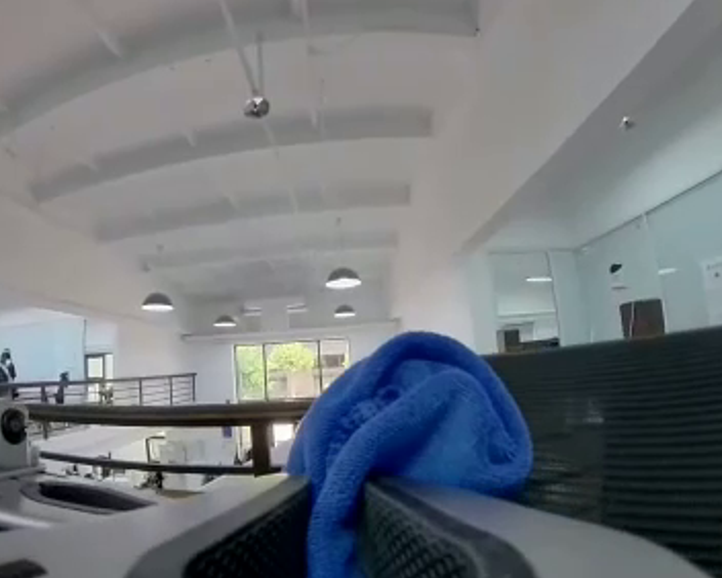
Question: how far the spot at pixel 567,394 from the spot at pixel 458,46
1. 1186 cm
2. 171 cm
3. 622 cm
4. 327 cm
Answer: 4.

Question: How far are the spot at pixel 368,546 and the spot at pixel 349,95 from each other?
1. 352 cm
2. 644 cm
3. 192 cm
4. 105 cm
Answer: 1.

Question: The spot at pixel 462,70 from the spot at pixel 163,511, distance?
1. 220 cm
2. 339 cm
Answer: 2.

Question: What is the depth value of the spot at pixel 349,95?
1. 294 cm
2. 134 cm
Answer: 1.

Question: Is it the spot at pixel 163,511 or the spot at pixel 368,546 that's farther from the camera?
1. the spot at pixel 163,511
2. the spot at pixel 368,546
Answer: 2.

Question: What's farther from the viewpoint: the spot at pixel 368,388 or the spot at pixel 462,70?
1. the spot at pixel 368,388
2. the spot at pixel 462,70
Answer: 2.

